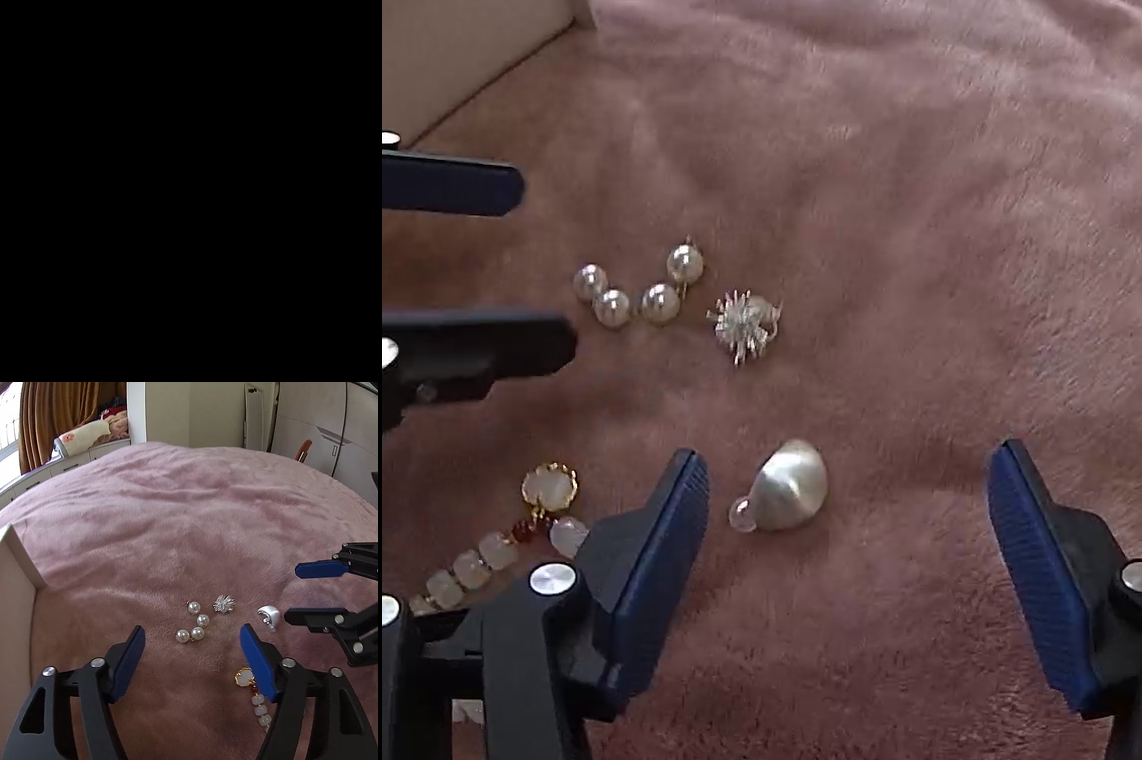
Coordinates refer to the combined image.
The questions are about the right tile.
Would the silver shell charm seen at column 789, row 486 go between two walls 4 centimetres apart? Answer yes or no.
Yes.
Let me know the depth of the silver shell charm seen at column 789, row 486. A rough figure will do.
Around 14 centimetres.
